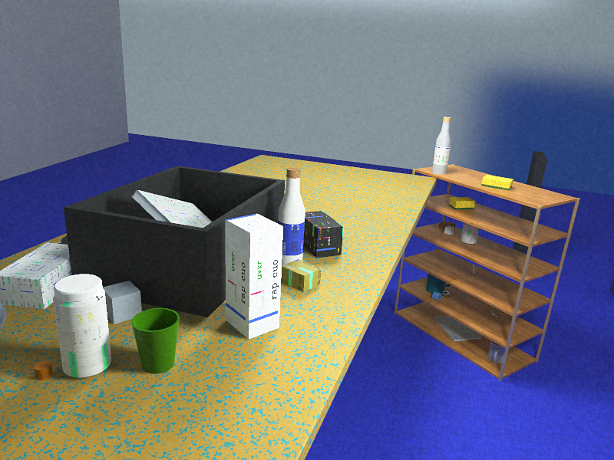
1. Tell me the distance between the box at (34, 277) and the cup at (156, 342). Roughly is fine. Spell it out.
three hundred thirty-one millimetres
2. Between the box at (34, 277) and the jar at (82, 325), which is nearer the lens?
the jar
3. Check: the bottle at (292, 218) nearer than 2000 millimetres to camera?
yep
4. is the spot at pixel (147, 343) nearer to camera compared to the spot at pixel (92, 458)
nope
